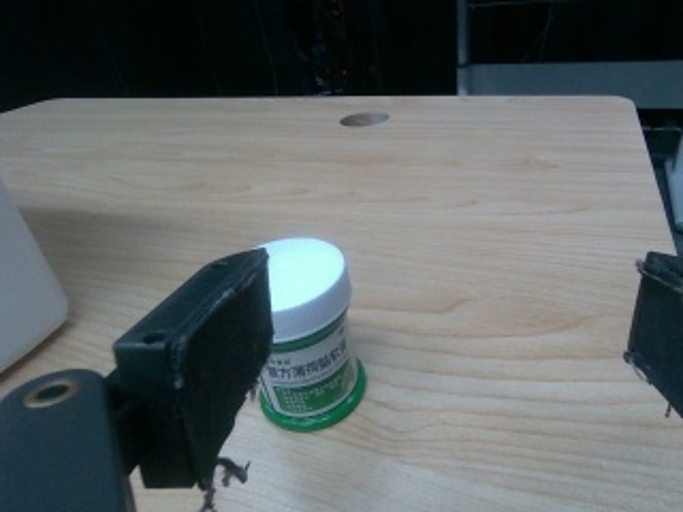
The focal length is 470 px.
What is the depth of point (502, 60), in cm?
181.4
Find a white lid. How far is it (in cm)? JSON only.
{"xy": [306, 261], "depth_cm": 14.9}
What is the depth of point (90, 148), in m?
0.459
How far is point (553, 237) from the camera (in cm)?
24.8
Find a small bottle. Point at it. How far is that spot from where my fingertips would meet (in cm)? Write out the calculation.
Where the fingertips would meet: at (441, 282), depth: about 11.2 cm
Small bottle: at (312, 376), depth: about 14.7 cm
Ahead = object depth - fingertip depth = 14.7 - 11.2 = 3.5 cm
Right of the fingertips: about -3.8 cm
Down from the fingertips: about 3.2 cm
Distance = sqrt(ahead^2 + right^2 + down^2) = sqrt(3.5^2 + (-3.8)^2 + 3.2^2) = 6.1 cm
